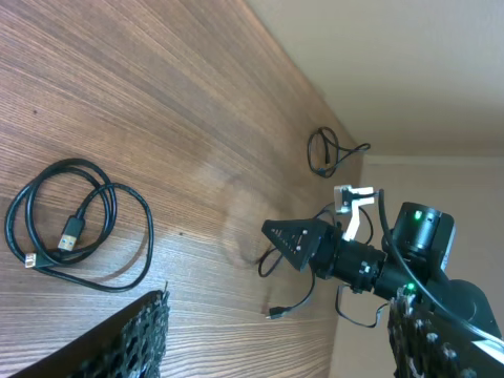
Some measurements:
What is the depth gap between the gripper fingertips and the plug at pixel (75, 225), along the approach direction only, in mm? 200 mm
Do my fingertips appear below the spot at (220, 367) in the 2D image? no
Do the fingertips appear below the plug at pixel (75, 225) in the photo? yes
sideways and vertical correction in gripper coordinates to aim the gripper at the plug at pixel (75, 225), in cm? 19.6 cm left; 9.8 cm down
